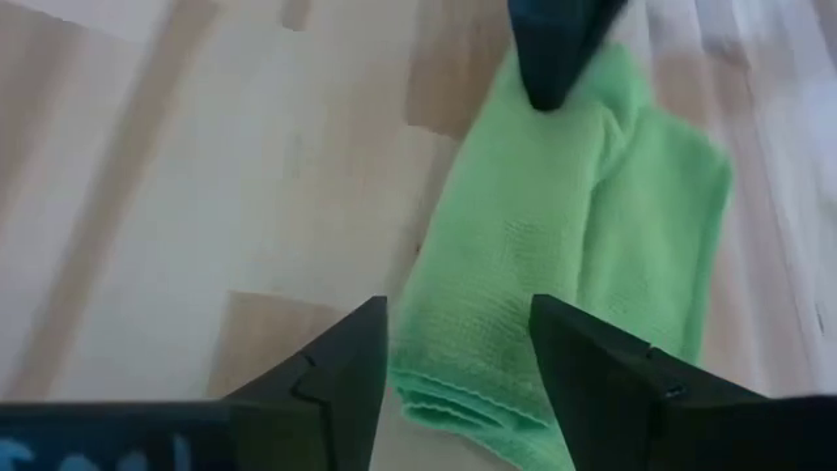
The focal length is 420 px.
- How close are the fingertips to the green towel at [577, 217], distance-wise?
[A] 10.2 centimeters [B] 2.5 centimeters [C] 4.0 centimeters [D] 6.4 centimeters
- D
